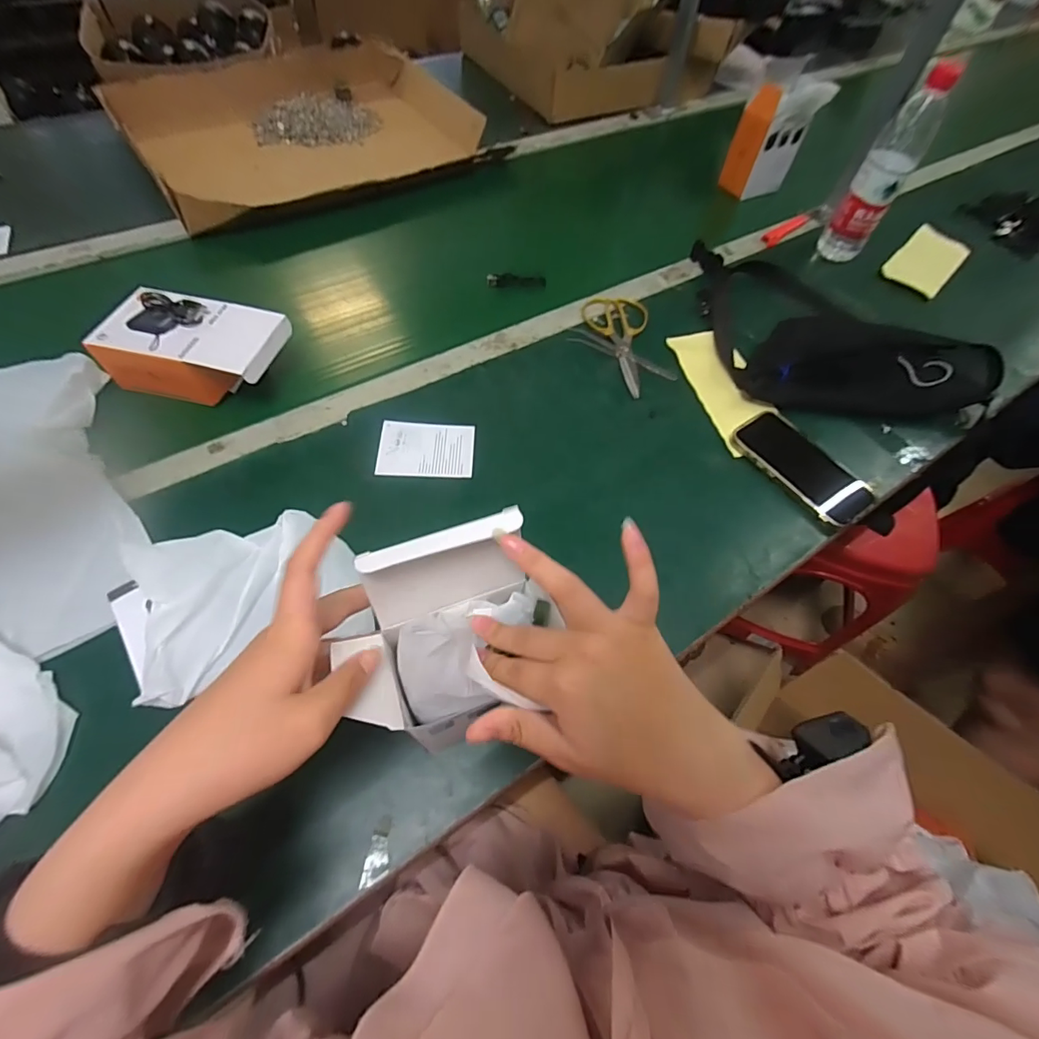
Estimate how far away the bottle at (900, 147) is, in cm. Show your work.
Endpoints: (959, 56), (825, 260)
Real size ~ 35.1 cm
Size in the image = sqrt((959 - 825)**2 + (260 - 56)**2) = 244 px
Focal length ~ 470 px
Depth = focal length * real size / size in the image = 470 * 35.1 / 244 = 67.6 cm
